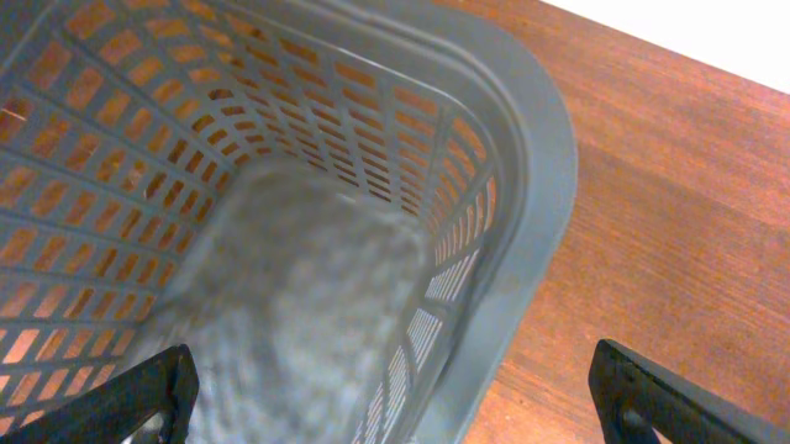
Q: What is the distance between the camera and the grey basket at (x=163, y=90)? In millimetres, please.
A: 307
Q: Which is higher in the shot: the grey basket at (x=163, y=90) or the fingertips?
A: the grey basket at (x=163, y=90)
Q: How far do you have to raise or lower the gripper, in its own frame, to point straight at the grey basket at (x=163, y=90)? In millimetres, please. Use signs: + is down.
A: -29
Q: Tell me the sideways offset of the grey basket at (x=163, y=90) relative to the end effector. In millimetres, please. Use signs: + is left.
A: 180
